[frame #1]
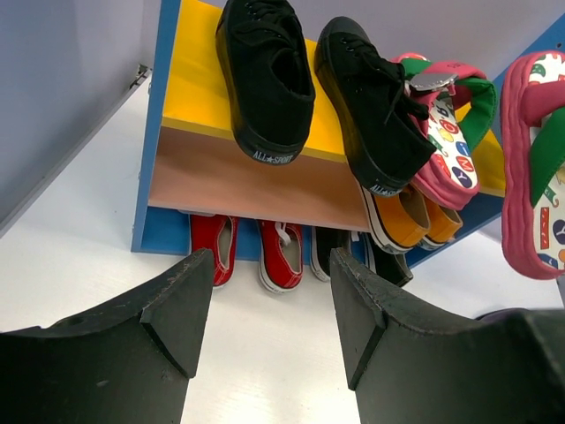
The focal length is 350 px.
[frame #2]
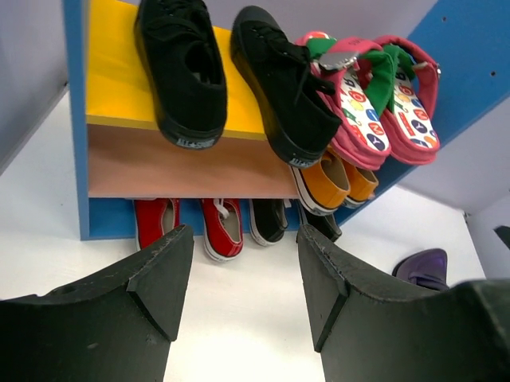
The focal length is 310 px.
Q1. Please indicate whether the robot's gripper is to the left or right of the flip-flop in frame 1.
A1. Left.

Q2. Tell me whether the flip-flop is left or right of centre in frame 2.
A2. Right.

